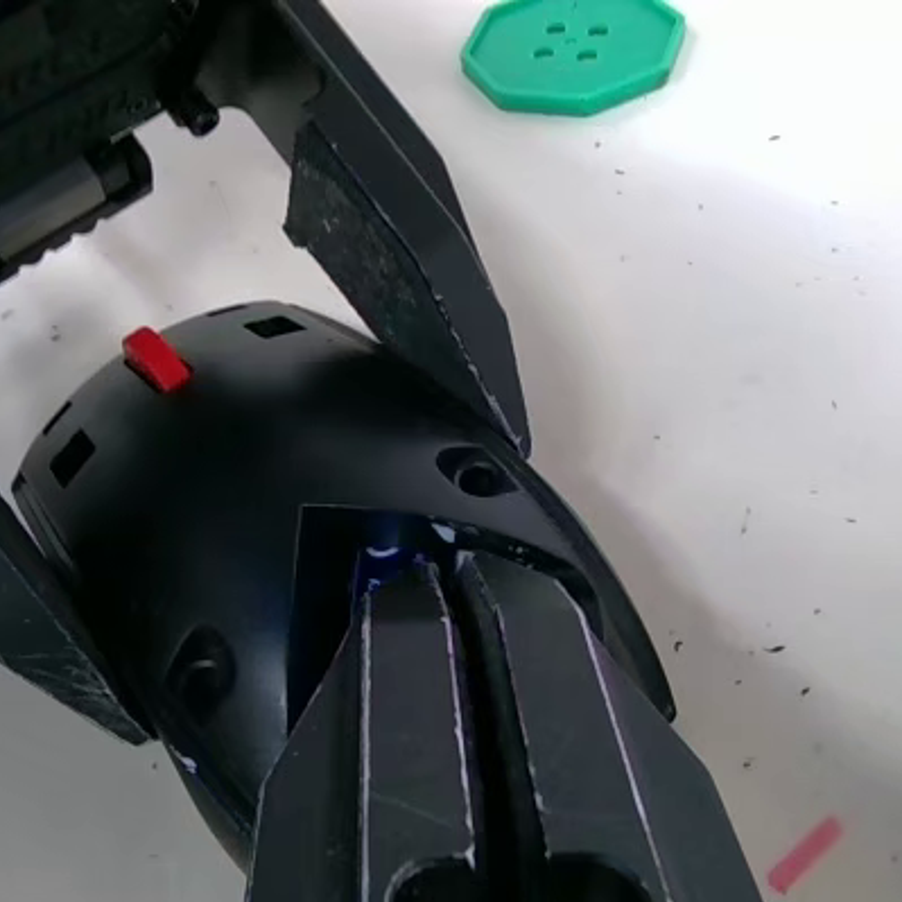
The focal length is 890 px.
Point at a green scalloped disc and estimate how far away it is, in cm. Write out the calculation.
Position in the image: (575, 48)
Edges: (462, 58), (677, 58)
Apparent size = 677 - 462 = 215 px
Actual size ≈ 4.5 cm
Distance from the camera = focal length × actual size / apparent size = 890 × 4.5 / 215 = 18.6 cm
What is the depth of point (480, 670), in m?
0.08
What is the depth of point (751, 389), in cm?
13.6
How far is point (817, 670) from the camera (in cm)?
11.4
